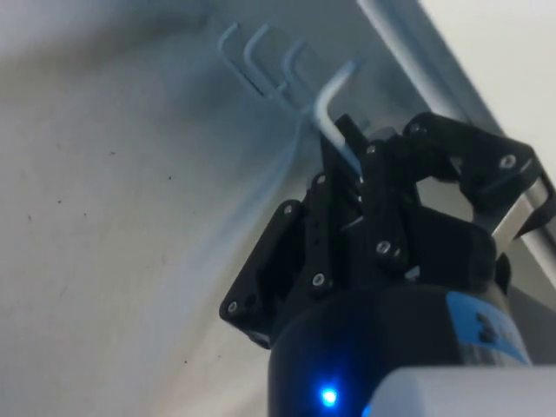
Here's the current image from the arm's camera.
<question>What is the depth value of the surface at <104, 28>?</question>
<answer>444 millimetres.</answer>
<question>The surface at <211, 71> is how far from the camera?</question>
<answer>489 millimetres.</answer>
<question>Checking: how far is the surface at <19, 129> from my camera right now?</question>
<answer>450 millimetres.</answer>
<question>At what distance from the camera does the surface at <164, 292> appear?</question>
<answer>554 millimetres.</answer>
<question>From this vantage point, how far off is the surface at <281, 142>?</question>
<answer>541 millimetres.</answer>
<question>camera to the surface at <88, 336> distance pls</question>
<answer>541 millimetres.</answer>
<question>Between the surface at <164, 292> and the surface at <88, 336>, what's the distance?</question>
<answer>87 millimetres.</answer>
